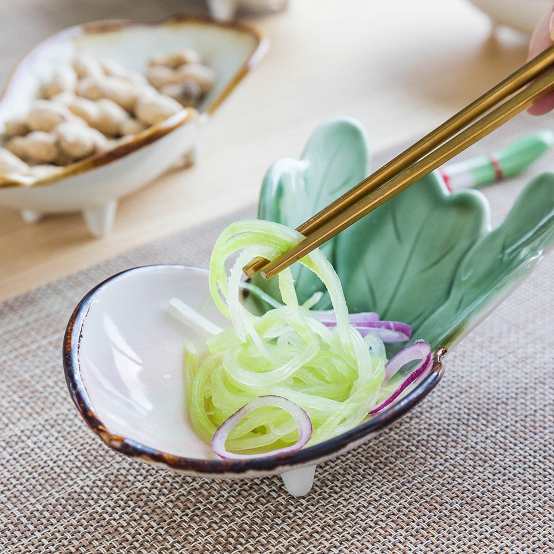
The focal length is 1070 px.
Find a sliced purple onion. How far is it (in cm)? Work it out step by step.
Pixel: (249, 408)
Edges: (211, 439), (308, 415)
Apparent size = √((308 - 211)² + (439 - 415)²) = 100 px
Actual size ≈ 3.0 cm
Depth = focal length × actual size / apparent size = 1070 × 3.0 / 100 = 32.1 cm
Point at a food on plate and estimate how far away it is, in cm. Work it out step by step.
Pixel: (288, 357)
Edges: (173, 310), (395, 399)
Apparent size = √((395 - 173)² + (399 - 310)²) = 239 px
Actual size ≈ 7.7 cm
Depth = focal length × actual size / apparent size = 1070 × 7.7 / 239 = 34.5 cm
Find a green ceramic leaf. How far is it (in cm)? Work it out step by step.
Pixel: (313, 187)
Edges: (266, 290), (344, 119)
Apparent size = √((344 - 266)² + (290 - 119)²) = 188 px
Actual size ≈ 7.1 cm
Depth = focal length × actual size / apparent size = 1070 × 7.1 / 188 = 40.4 cm
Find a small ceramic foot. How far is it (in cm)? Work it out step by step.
Pixel: (100, 217)
Edges: (90, 232), (114, 200)
Apparent size = √((114 - 90)² + (232 - 200)²) = 40 px
Actual size ≈ 1.9 cm
Depth = focal length × actual size / apparent size = 1070 × 1.9 / 40 = 50.8 cm
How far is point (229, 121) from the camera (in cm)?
61.4
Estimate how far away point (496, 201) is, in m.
0.51
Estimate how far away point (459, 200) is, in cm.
38.7
